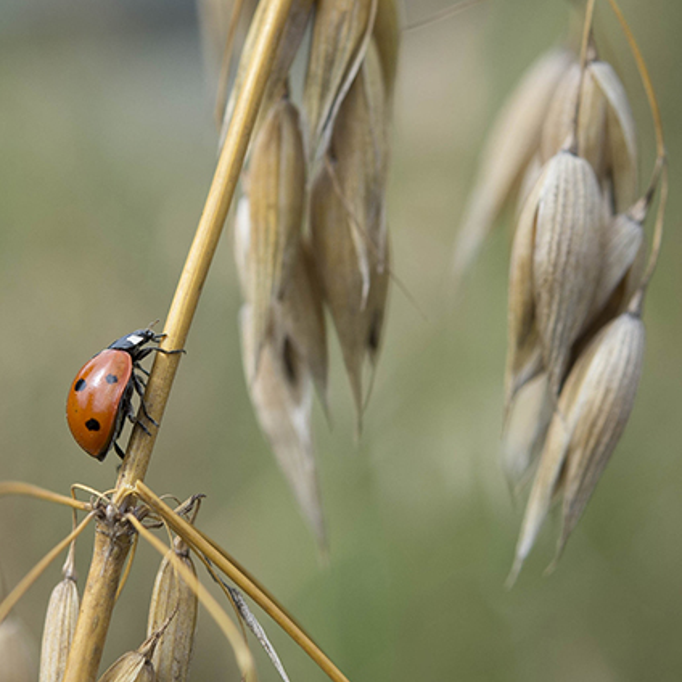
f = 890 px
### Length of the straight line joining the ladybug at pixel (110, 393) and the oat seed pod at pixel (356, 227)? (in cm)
Roughly 1.7cm

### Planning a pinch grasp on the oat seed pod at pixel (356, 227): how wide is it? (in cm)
Roughly 0.4cm

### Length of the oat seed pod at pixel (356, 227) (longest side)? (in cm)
Roughly 2.1cm

